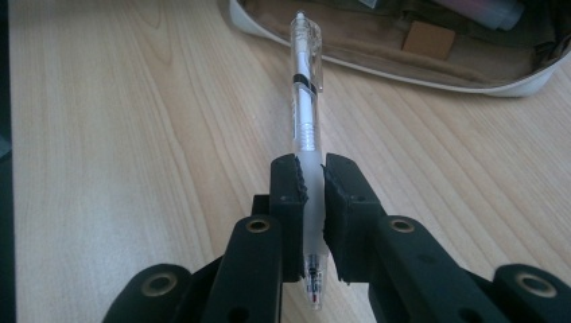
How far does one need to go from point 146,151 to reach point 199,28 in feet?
0.324

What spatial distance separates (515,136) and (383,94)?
75mm

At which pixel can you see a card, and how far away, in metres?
(430, 38), 0.172 metres

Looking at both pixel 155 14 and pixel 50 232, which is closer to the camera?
pixel 50 232

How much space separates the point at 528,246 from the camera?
0.442ft

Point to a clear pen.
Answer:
[306,101]

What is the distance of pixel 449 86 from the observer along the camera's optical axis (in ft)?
0.541

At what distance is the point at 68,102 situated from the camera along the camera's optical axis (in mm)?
178

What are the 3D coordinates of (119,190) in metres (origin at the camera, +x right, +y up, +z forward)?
(-0.086, -0.015, 0.152)

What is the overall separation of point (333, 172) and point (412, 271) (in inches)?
1.49

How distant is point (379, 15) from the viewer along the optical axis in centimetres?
19.2

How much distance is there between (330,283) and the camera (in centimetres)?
12.2

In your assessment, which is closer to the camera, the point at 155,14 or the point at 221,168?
the point at 221,168

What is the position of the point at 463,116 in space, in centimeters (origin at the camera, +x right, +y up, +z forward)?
(10.3, 2.6, 16.7)

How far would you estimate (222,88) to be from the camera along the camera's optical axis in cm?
18.0

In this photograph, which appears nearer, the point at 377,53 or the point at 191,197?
the point at 191,197

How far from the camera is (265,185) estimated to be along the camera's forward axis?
0.152 m

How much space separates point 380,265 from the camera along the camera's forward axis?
0.223 feet

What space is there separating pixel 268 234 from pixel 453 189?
0.396 feet
